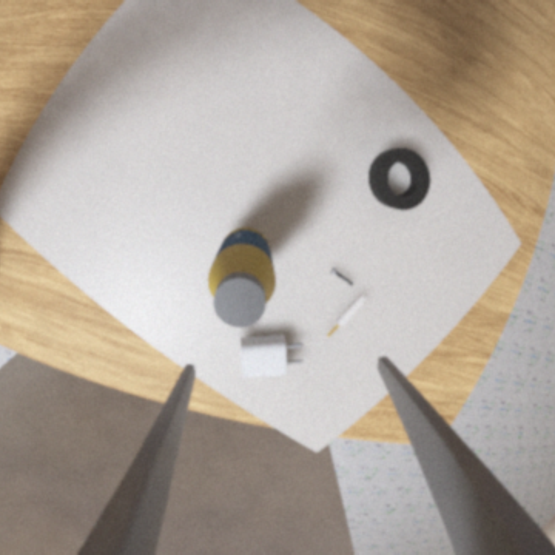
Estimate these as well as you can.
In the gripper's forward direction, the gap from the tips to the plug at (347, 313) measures 7.6 inches.
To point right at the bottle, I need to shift 0.9 inches left and 0.4 inches up.
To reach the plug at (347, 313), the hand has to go right.
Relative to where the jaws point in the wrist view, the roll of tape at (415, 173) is 3.2 inches up.
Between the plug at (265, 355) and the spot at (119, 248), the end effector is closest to the plug at (265, 355).
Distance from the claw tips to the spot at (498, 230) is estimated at 13.1 inches.
